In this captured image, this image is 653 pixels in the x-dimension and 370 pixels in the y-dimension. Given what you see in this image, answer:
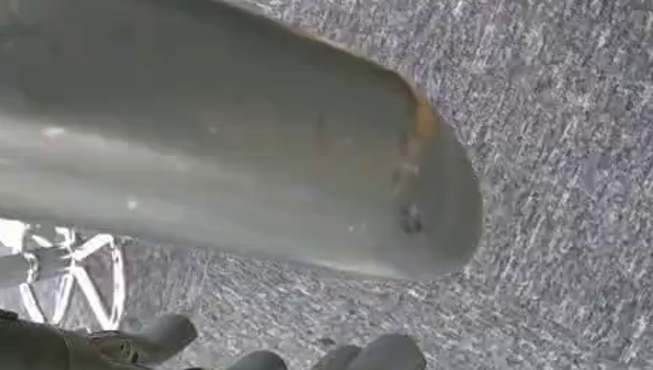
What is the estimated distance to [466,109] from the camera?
25.13 inches

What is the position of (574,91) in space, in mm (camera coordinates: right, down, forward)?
(220, -83, 580)

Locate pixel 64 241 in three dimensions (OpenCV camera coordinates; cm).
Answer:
(-42.8, 9.3, 95.5)

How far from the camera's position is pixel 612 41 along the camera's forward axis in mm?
559

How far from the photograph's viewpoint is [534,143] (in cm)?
60.5

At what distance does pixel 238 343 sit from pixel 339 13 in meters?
0.466

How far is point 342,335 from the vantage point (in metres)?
0.755

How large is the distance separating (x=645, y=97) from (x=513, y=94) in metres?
0.110

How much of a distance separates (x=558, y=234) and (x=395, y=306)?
0.651 feet

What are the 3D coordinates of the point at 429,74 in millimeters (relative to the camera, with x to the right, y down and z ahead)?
(104, -114, 657)

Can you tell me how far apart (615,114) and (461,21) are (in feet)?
0.554

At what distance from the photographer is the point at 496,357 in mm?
649

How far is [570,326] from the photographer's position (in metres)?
0.604

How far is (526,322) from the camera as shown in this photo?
0.628 meters

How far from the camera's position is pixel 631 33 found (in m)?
0.551

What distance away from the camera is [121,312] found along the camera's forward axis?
37.76 inches

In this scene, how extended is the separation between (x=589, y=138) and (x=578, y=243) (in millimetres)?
97

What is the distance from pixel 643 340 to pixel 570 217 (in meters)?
0.124
